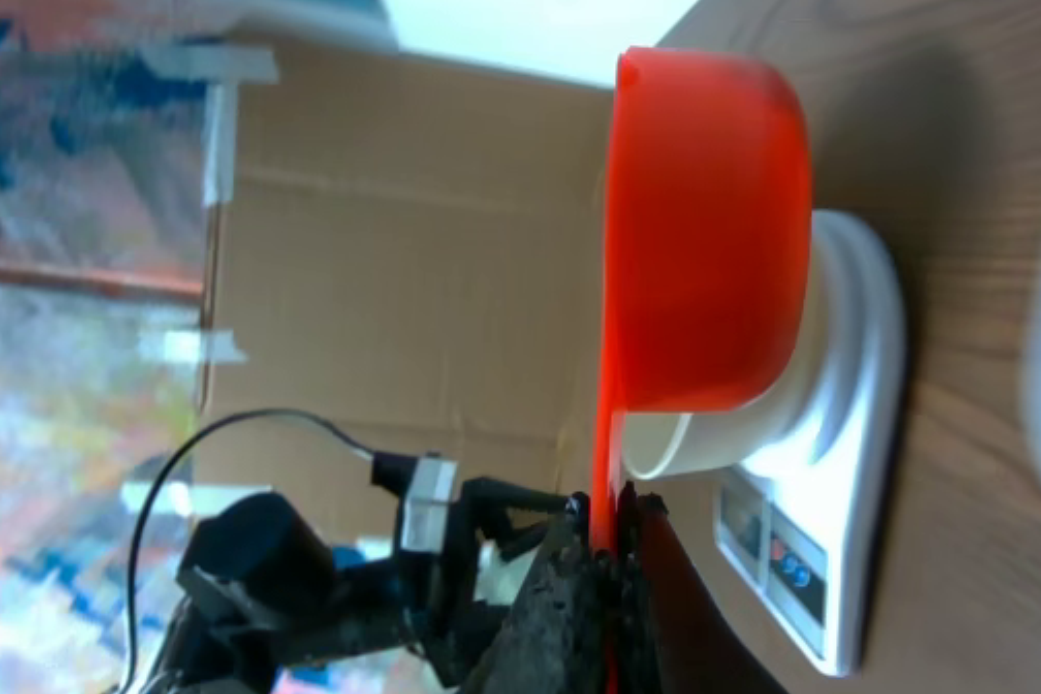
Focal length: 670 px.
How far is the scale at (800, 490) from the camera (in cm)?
35.4
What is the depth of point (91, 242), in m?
1.045
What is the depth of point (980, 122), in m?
0.277
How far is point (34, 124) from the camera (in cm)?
101.7
